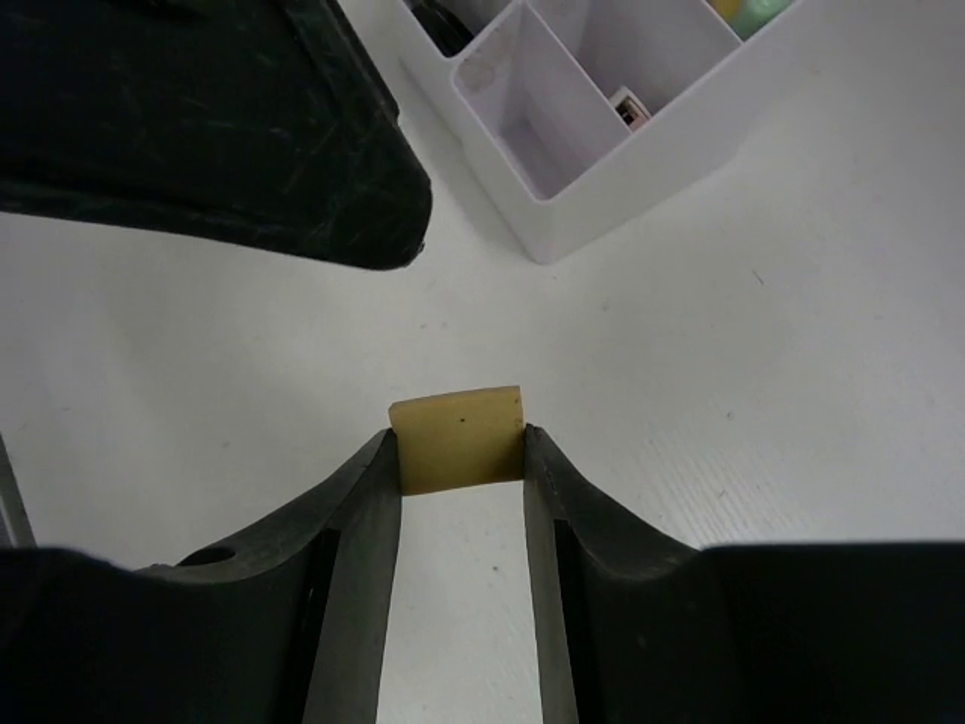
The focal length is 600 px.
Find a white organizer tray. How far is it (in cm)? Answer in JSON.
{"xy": [554, 157], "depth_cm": 34.4}
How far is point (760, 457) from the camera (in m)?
0.308
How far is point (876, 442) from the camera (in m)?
0.306
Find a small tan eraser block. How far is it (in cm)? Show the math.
Location: (460, 438)
Edges: (453, 394), (467, 487)
Apparent size = √((467 - 453)² + (487 - 394)²) = 94 px
True size ≈ 2.3 cm
Depth = focal length · true size / apparent size = 600 · 2.3 / 94 = 14.7 cm
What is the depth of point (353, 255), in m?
0.074
